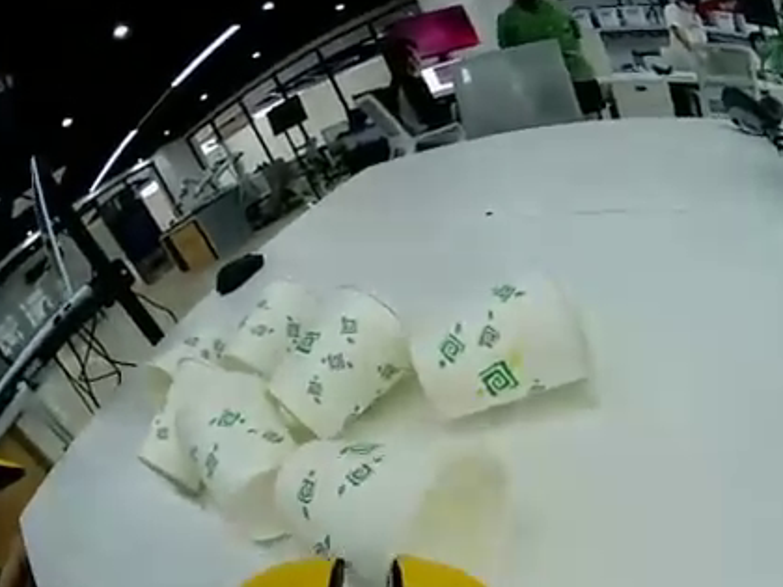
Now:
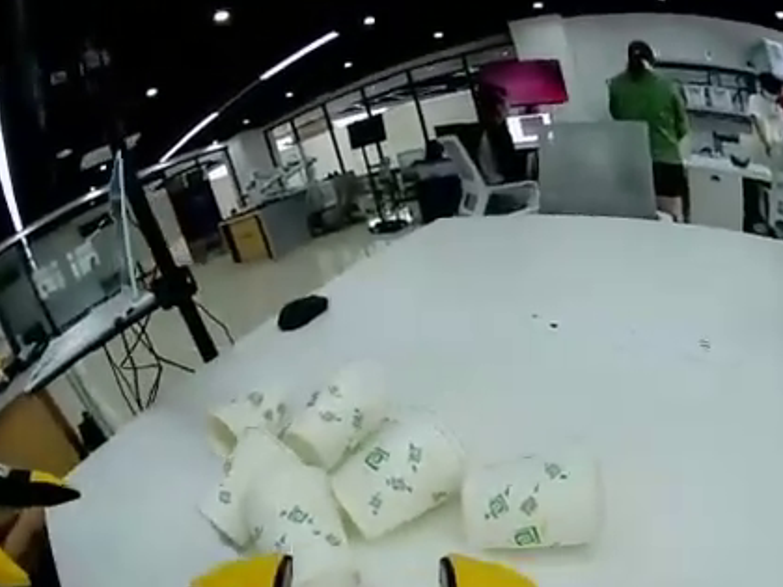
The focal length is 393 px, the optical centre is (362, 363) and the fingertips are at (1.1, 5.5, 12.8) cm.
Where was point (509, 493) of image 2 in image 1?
[461, 330]
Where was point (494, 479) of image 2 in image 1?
[441, 323]
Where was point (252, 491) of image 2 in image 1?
[183, 411]
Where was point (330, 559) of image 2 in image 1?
[272, 457]
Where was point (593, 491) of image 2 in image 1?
[563, 311]
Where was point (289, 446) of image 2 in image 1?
[222, 365]
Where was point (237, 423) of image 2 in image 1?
[171, 363]
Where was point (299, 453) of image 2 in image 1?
[231, 369]
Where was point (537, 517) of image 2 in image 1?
[503, 349]
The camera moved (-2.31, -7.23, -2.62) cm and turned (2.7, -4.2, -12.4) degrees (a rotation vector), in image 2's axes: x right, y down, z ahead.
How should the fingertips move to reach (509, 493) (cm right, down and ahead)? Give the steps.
Same point in image 1: (461, 330)
Lens distortion: too large to triangulate
Depth by eye ~ 21.4 cm
Right of the camera ~ 8.8 cm
Down from the camera ~ 7.8 cm
Offset = (right, down, depth) - fingertips = (8.8, 7.8, 21.4) - (1.1, 5.5, 12.8) = (7.7, 2.3, 8.6) cm
Would the fingertips close on that exact spot? no
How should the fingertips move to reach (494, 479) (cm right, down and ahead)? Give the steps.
Same point in image 1: (441, 323)
Lens distortion: too large to triangulate
Depth by eye ~ 22.3 cm
Right of the camera ~ 8.1 cm
Down from the camera ~ 7.1 cm
Offset = (right, down, depth) - fingertips = (8.1, 7.1, 22.3) - (1.1, 5.5, 12.8) = (7.0, 1.6, 9.5) cm
Would the fingertips close on that exact spot? no
